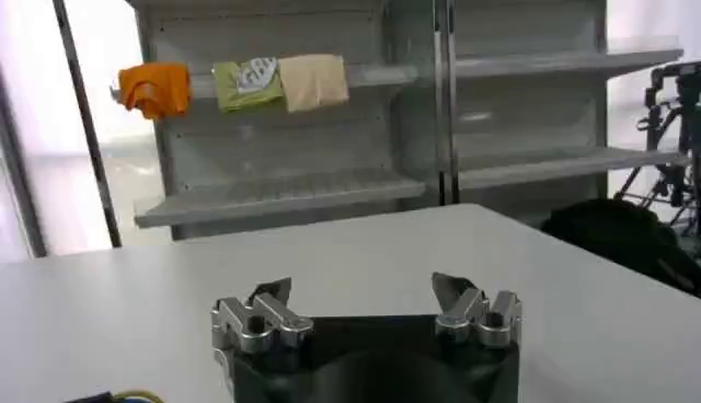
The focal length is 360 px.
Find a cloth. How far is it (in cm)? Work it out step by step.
Position in the image: (154, 83)
Edges: (120, 92), (189, 89)
Size in pixels = √((189 − 120)² + (92 − 89)²) = 69 px
Real size ≈ 18.9 cm
Depth = focal length × real size / size in pixels = 360 × 18.9 / 69 = 98.6 cm
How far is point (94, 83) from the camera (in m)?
1.517
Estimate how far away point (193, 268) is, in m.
0.464
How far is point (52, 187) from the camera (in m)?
1.594
